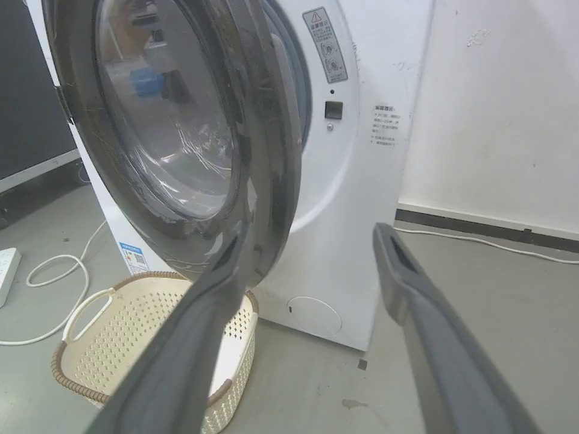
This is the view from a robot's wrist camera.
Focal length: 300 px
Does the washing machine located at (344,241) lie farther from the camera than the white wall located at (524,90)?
nope
